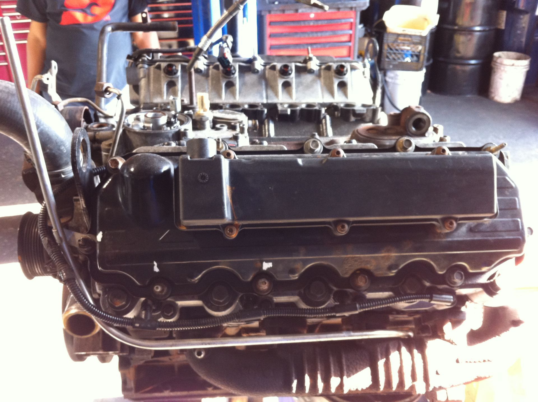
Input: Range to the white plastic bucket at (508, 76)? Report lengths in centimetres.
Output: Its depth is about 456 cm.
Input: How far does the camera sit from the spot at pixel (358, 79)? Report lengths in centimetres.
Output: I'd estimate 204 cm.
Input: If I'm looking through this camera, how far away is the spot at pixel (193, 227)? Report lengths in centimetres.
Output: The spot at pixel (193, 227) sits about 120 cm away.
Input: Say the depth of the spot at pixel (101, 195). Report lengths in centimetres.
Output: It's roughly 123 cm from the lens.
